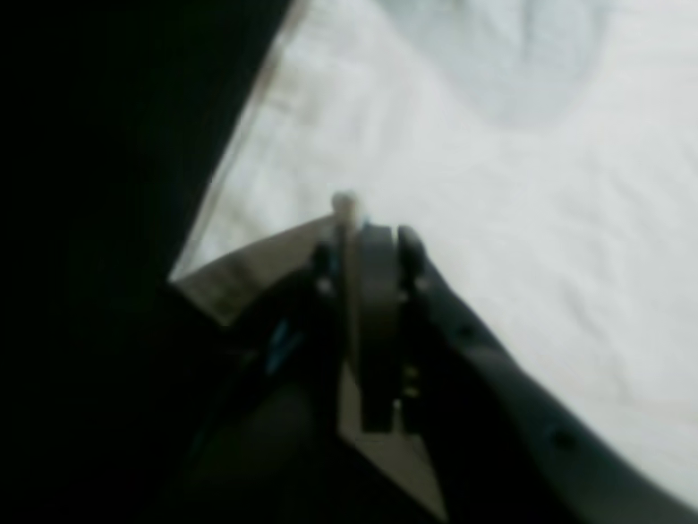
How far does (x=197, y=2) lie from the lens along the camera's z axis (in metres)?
0.265

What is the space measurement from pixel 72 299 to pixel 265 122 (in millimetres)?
120

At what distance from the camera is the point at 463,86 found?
10.53 inches

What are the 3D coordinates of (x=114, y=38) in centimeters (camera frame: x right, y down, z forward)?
(-11.8, -11.2, 25.2)

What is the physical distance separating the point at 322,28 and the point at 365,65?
1.26 inches

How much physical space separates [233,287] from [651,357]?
0.202m

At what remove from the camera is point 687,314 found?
239mm

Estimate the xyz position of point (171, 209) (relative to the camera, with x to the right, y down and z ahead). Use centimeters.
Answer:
(-8.1, -2.4, 22.7)

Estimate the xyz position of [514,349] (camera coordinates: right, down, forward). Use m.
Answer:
(0.077, 0.041, 0.223)

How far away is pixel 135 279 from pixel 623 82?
0.285m

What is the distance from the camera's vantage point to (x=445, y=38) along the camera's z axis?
277 mm

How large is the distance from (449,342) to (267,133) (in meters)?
0.188

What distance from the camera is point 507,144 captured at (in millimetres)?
258

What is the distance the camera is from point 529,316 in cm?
22.9

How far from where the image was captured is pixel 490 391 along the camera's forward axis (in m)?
0.072

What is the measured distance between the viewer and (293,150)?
243 mm

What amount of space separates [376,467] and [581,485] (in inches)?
5.31

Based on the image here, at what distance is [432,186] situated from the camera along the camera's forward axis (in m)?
0.245
